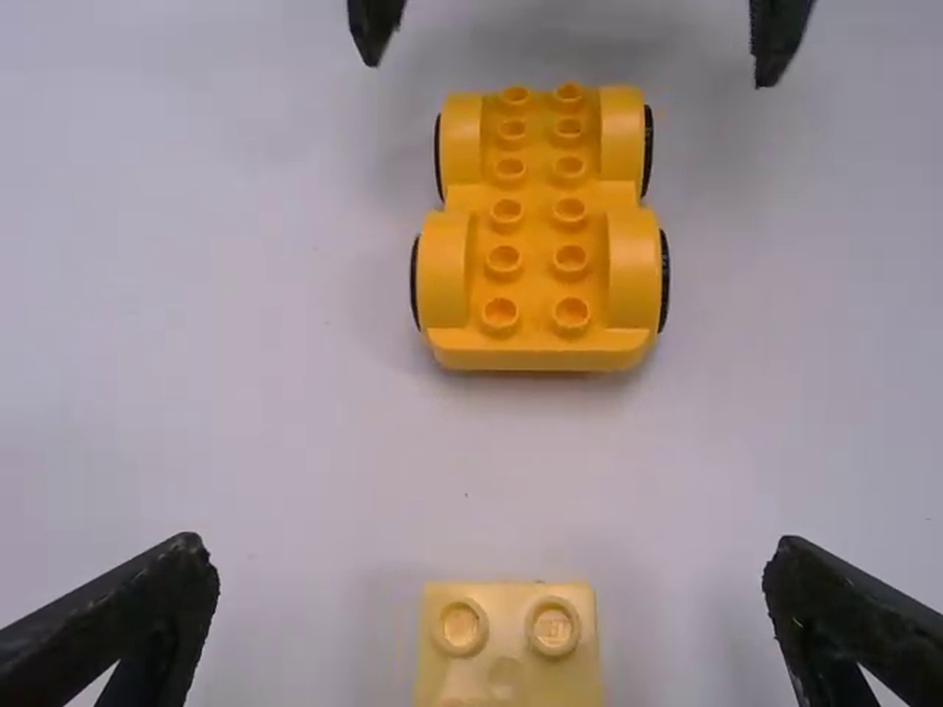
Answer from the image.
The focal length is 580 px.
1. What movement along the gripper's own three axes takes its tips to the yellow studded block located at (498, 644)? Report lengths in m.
Right 0.002 m, then down 0.016 m, then back 0.002 m
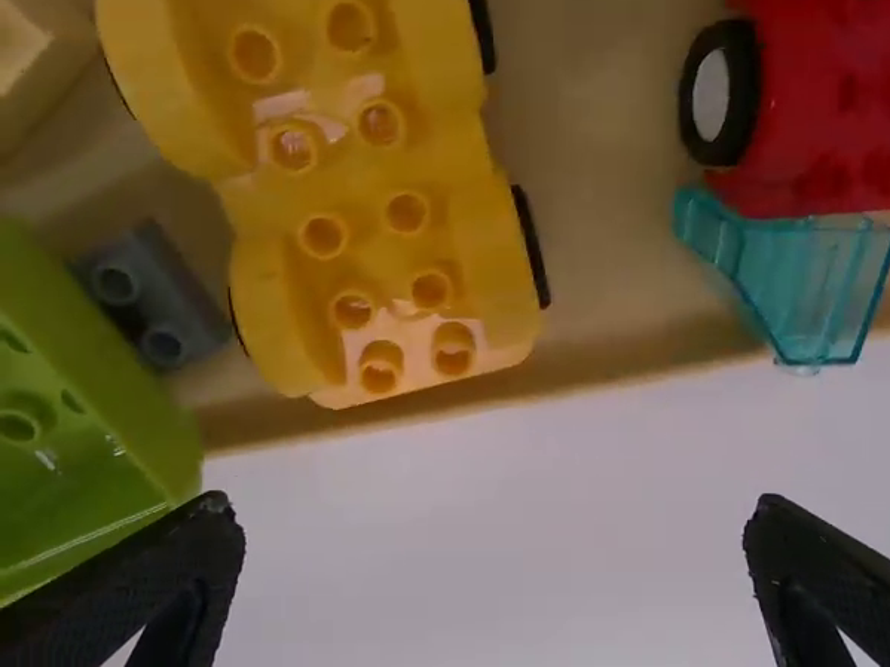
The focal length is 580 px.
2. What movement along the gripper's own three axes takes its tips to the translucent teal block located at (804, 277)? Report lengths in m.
Right 0.064 m, then up 0.028 m, then forward 0.039 m
